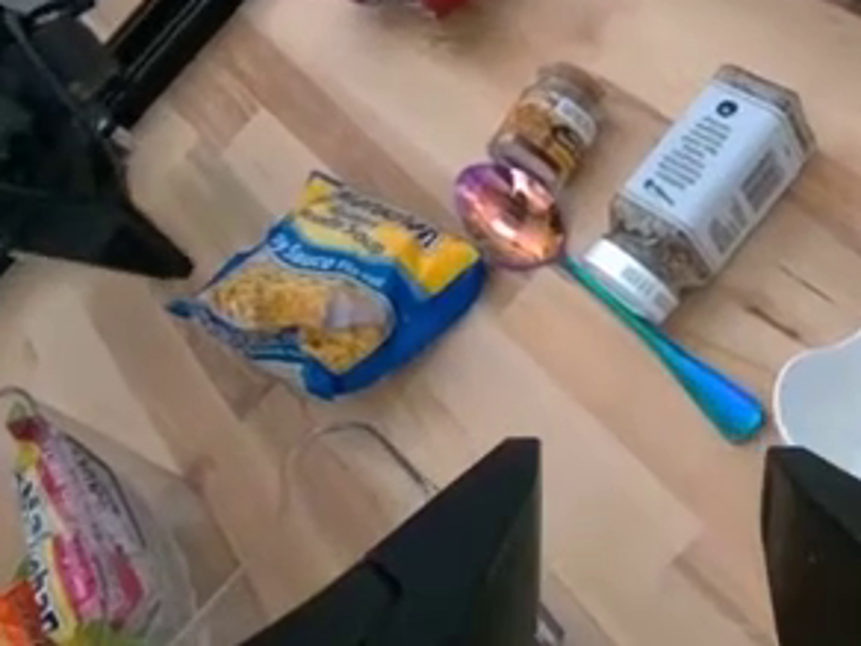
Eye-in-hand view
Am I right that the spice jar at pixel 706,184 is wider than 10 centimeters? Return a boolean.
false
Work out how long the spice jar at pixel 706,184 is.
about 11.0 centimeters
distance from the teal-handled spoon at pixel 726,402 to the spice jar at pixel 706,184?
about 8.9 centimeters
